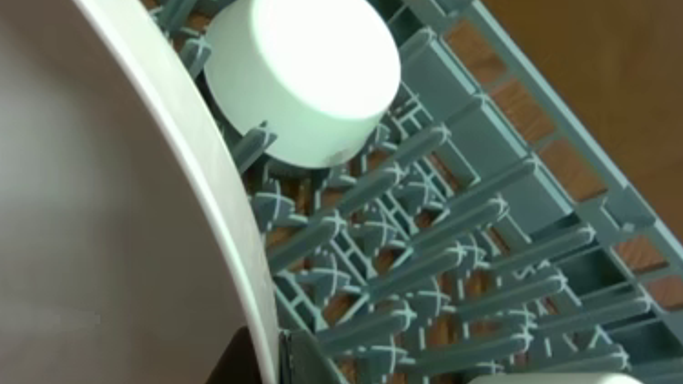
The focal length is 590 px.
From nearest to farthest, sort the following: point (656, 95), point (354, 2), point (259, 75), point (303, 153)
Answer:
1. point (259, 75)
2. point (303, 153)
3. point (354, 2)
4. point (656, 95)

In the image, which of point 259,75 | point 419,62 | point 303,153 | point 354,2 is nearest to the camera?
point 259,75

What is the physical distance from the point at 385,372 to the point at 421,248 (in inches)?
3.50

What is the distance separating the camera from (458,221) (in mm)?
364

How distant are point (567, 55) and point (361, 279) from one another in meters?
0.32

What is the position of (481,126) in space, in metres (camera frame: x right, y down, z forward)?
(0.098, -0.047, 0.433)

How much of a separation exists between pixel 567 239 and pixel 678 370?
12.7 centimetres

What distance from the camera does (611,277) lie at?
1.441ft

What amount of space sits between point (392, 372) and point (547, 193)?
0.17 m

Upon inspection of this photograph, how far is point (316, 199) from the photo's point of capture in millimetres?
367

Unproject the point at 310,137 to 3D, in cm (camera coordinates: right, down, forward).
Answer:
(-1.7, -2.9, 31.4)

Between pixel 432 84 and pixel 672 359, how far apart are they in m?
0.25

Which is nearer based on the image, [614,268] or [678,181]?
[614,268]

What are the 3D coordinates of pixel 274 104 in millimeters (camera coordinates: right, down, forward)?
(-35, -45, 301)

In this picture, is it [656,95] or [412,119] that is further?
[656,95]

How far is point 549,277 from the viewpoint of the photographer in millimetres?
350

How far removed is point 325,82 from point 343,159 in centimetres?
5.2

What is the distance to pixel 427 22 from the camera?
42.3 cm

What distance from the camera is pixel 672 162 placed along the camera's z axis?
540 millimetres

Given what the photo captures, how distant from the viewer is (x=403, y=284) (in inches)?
13.80

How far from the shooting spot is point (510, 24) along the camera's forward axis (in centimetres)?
56.0

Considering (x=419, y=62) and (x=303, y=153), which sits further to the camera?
(x=419, y=62)

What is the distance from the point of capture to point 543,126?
0.42 meters
